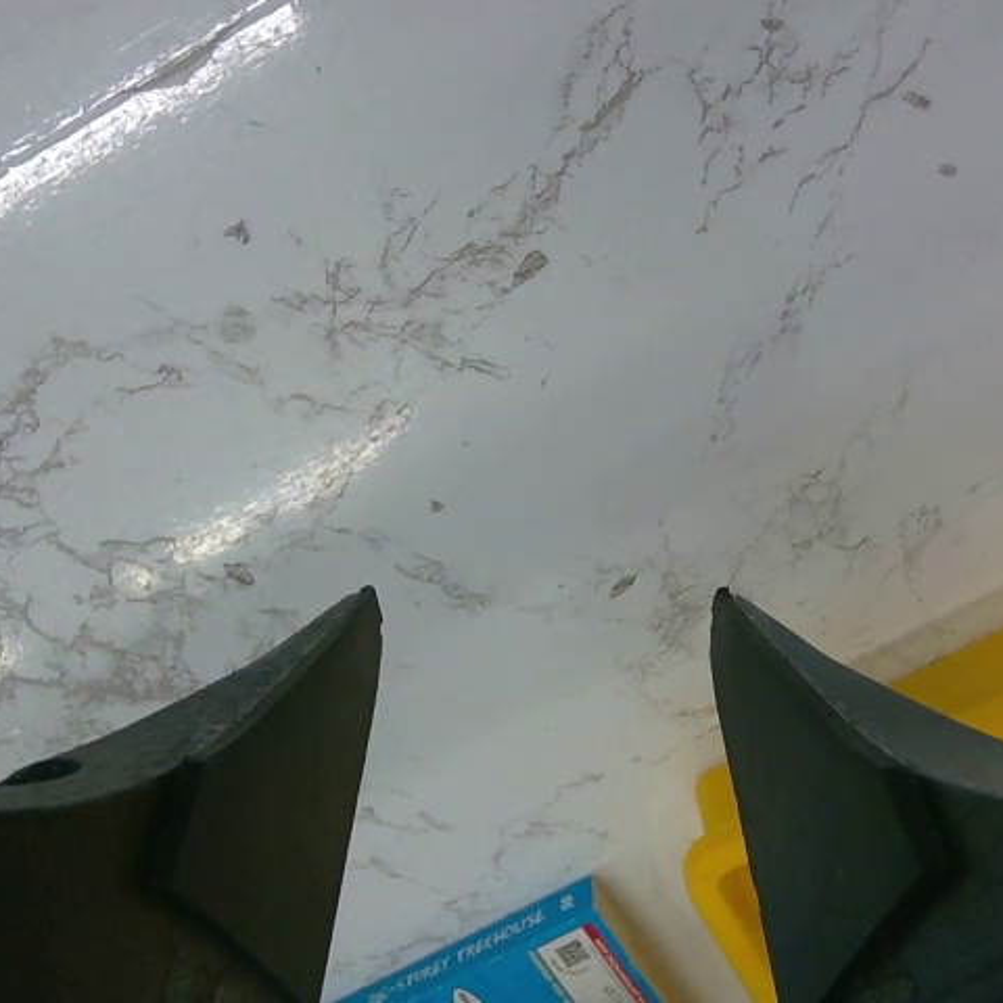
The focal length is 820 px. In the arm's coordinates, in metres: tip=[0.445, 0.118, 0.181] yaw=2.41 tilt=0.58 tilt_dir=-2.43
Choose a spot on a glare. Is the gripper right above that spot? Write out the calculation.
Glare: at (95, 141)
Where the gripper would land: (507, 432)
Gap right in the picture ≈ -0.135 m
Gap up in the picture ≈ 0.101 m
Picture right, in the arm's axes = (cos(yaw), sin(yaw)) = (cos(2.41), sin(2.41)) = (-0.744, 0.668)
Picture up, in the arm's axes = (-sin(yaw), cos(yaw)) = (-0.668, -0.744)
Move = gap right × picture right + gap up × picture up = -0.135 × (-0.744, 0.668) + 0.101 × (-0.668, -0.744) = (0.033, -0.165) m
Target = tip + move = (0.445, 0.118) + (0.033, -0.165) = (0.478, -0.047) m
Length of the move = √(0.033² + (-0.165)²) = 0.168 m
Lined up (within 0.02 m)? 0.168 ≥ 0.02, so no
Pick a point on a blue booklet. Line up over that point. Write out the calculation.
Blue booklet: at (554, 949)
Where the gripper would land: (507, 432)
Gap right in the picture ≈ 0.017 m
Gap up in the picture ≈ -0.228 m
Picture right, in the arm's axes = (cos(yaw), sin(yaw)) = (cos(2.41), sin(2.41)) = (-0.744, 0.668)
Picture up, in the arm's axes = (-sin(yaw), cos(yaw)) = (-0.668, -0.744)
Move = gap right × picture right + gap up × picture up = 0.017 × (-0.744, 0.668) + (-0.228) × (-0.668, -0.744) = (0.140, 0.181) m
Target = tip + move = (0.445, 0.118) + (0.140, 0.181) = (0.585, 0.299) m
Length of the move = √(0.140² + 0.181²) = 0.229 m
Lined up before the move (within 0.02 m)? 0.229 ≥ 0.02, so no
